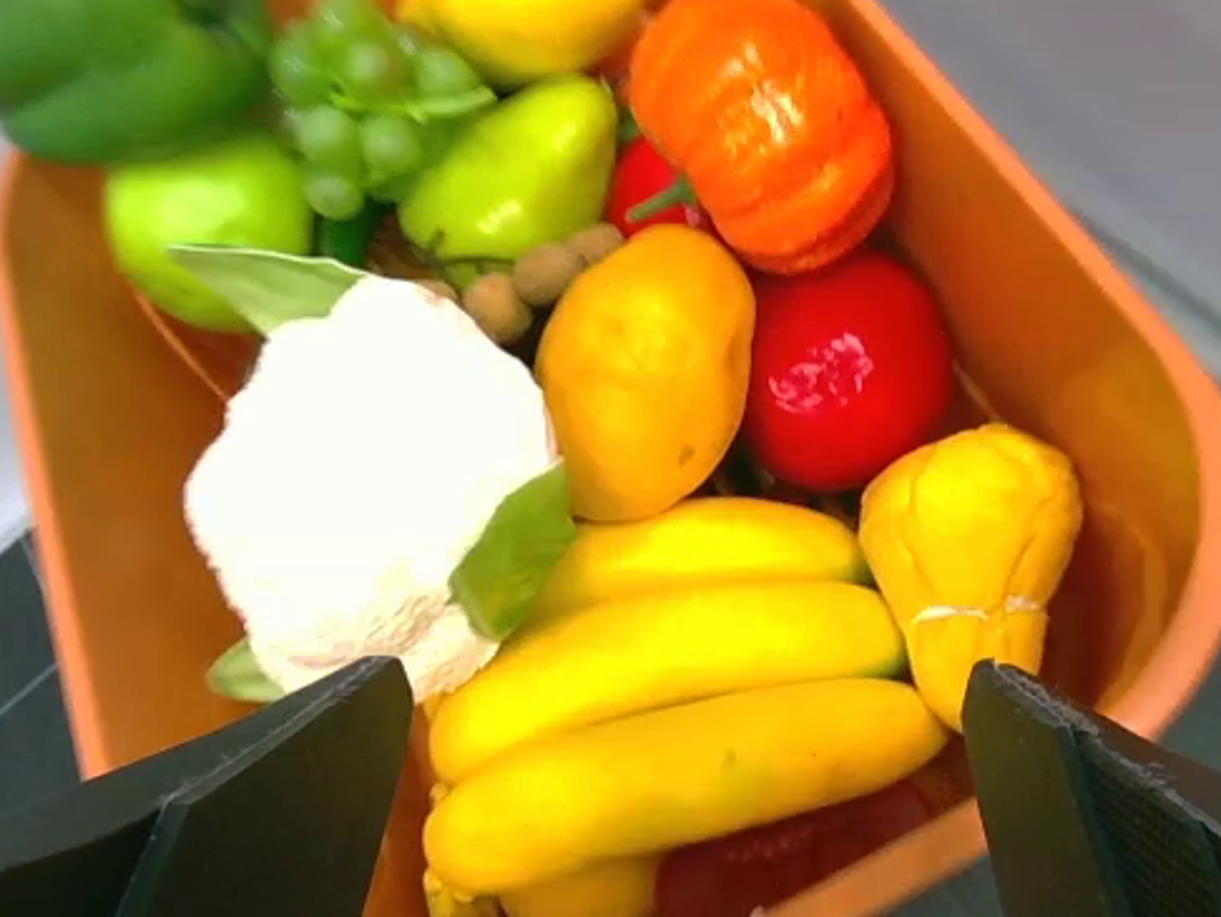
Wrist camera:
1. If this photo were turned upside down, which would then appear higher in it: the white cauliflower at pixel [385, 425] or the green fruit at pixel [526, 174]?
the white cauliflower
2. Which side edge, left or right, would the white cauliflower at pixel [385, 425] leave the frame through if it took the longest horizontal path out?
right
